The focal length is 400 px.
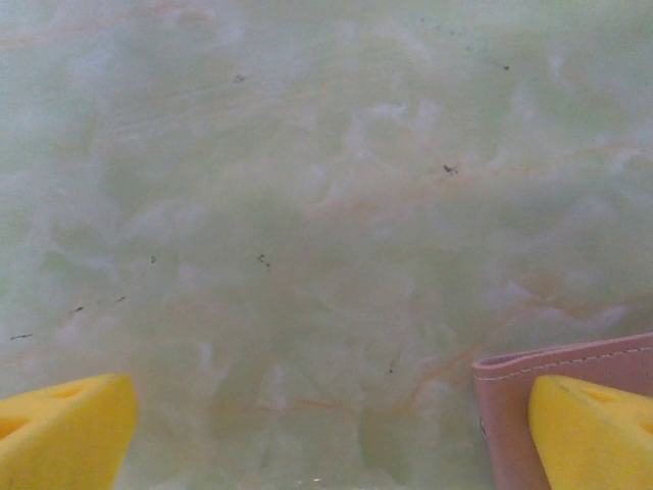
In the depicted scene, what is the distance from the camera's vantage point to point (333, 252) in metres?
0.103

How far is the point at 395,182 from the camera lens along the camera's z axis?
0.340 ft

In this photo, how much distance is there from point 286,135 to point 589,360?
92 mm

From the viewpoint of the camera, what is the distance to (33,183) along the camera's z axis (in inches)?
4.19

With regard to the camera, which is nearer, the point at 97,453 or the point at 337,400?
the point at 97,453

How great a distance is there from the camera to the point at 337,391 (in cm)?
10.2

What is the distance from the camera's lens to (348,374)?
0.102 metres

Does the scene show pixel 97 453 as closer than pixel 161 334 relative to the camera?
Yes

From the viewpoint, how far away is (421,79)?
104 mm

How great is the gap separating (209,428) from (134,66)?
0.320 feet

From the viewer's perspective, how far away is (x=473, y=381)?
0.333ft

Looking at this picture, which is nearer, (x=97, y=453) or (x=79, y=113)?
(x=97, y=453)

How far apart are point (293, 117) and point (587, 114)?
76 millimetres

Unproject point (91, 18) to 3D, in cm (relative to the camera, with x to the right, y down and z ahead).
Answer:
(-6.3, -6.1, 10.7)

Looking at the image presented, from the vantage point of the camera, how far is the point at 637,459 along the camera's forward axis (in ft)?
0.201

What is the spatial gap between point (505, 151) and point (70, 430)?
0.113 meters

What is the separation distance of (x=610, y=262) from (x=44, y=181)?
0.491 feet

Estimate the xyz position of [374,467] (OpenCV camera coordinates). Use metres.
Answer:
(0.012, 0.057, 0.102)

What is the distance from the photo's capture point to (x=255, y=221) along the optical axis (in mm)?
104

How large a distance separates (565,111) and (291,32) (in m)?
0.075

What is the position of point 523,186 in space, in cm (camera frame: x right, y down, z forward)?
(5.1, -1.5, 10.3)
